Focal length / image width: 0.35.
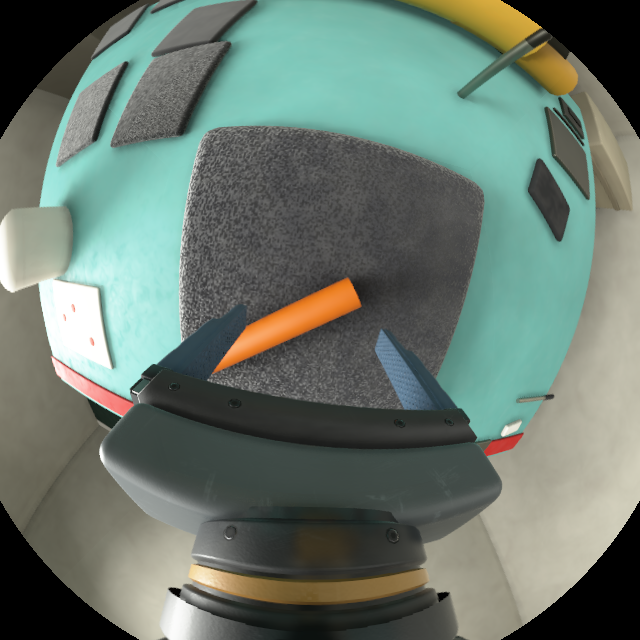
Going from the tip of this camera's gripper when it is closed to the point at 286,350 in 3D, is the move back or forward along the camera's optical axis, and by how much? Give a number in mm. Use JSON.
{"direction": "forward", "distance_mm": 105}

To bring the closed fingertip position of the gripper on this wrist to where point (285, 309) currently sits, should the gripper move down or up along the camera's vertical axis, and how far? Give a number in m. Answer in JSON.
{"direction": "up", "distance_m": 0.021}

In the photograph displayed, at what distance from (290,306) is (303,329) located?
0.03m

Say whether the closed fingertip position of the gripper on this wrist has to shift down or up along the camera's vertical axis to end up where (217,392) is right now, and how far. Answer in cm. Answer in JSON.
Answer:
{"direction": "down", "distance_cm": 1.7}

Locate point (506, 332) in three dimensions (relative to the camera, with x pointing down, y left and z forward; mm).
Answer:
(29, -427, 381)

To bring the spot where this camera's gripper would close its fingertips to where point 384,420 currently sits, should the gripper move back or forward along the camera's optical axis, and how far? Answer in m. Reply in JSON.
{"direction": "back", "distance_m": 0.136}

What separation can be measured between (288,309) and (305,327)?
3.0 centimetres

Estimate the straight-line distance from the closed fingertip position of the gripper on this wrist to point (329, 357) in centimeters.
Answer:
12.1

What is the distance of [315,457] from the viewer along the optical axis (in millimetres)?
52

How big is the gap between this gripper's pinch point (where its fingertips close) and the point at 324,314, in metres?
0.05

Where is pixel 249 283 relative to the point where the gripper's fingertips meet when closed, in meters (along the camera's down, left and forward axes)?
(-0.057, 0.087, 0.072)

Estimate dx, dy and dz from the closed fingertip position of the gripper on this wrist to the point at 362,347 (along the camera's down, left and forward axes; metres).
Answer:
(0.031, -0.068, 0.106)

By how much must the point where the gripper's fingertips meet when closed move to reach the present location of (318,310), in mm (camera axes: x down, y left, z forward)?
(-19, -5, 45)

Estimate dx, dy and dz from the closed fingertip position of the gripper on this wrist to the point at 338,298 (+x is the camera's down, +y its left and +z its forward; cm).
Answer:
(-3.3, -2.8, 4.2)

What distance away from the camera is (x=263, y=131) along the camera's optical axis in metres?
0.21

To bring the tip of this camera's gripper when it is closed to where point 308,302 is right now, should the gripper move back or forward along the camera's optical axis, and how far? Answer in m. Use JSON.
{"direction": "forward", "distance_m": 0.049}

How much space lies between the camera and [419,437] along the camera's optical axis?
6.5 cm

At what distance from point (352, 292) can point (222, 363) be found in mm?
193

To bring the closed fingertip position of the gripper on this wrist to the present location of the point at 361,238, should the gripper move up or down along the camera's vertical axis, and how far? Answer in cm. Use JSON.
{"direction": "up", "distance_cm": 11.1}

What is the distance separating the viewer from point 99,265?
1.014 ft
